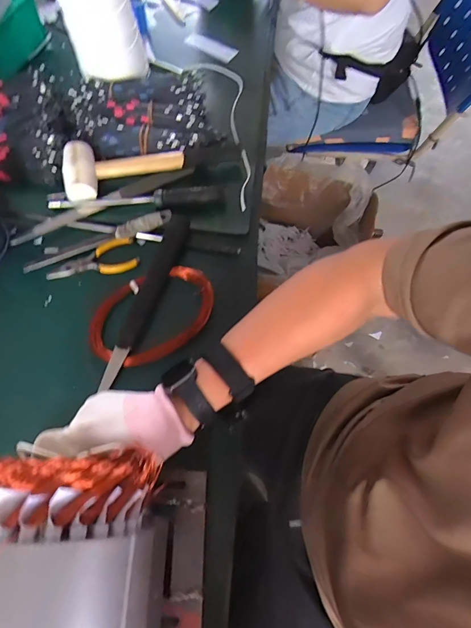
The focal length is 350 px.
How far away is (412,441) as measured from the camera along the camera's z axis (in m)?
0.341

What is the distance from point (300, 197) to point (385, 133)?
356mm

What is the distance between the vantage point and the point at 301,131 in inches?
40.02

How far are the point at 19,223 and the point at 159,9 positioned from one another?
0.571 m

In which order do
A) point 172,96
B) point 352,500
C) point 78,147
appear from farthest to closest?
1. point 172,96
2. point 78,147
3. point 352,500

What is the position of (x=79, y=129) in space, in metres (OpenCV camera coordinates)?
(-0.245, -0.289, 0.551)

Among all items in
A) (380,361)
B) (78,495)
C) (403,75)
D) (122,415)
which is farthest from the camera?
(380,361)

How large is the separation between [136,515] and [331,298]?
0.245 metres

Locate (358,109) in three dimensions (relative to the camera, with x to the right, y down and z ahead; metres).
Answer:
(0.340, -0.565, 0.968)

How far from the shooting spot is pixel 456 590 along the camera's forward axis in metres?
0.240

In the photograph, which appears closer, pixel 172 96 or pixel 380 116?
pixel 172 96

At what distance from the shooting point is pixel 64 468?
9.02 inches

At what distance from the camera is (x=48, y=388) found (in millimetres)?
438

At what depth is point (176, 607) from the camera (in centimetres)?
31.3

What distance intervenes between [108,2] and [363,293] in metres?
0.589

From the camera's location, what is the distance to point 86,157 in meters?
0.505

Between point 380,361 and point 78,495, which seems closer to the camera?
point 78,495

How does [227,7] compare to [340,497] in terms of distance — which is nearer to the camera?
[340,497]

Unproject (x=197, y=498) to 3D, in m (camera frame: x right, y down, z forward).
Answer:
(-0.038, 0.182, 0.346)

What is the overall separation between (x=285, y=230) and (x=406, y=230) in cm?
75.0

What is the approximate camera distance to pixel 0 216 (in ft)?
1.680

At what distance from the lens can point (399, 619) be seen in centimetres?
27.1

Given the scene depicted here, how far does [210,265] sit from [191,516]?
31.3cm
